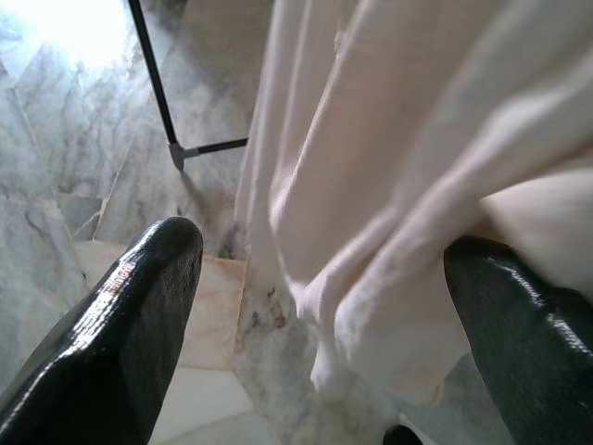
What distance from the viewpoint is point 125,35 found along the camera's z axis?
992mm

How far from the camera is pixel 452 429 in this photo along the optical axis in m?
0.662

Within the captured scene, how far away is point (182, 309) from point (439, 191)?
0.065 m

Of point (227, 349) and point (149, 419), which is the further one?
point (227, 349)

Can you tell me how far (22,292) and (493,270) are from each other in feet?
2.729

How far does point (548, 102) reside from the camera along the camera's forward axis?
6.7cm

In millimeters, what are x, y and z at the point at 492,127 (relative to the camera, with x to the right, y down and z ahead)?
(39, -19, 76)

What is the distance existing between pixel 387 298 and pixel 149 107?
92.8 cm

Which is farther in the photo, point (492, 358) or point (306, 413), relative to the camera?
point (306, 413)

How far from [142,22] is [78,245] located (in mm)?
431

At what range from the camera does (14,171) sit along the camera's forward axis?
0.793 metres

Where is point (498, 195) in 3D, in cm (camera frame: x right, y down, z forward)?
(4.0, -0.5, 7.6)

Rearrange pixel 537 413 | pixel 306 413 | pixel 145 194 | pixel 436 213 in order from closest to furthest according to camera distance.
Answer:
pixel 537 413
pixel 436 213
pixel 306 413
pixel 145 194

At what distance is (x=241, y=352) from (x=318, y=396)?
0.515ft

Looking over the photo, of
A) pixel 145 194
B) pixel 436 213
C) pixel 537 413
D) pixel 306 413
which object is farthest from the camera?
pixel 145 194

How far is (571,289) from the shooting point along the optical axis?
66mm

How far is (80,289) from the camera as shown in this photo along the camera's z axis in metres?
0.701

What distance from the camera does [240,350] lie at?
0.684m

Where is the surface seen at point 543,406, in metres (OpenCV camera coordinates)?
(0.041, 0.031, 0.063)

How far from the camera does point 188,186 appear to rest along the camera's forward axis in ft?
2.675

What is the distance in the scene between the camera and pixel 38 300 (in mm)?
685

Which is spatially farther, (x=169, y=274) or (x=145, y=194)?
(x=145, y=194)

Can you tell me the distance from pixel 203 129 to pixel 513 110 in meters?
0.878
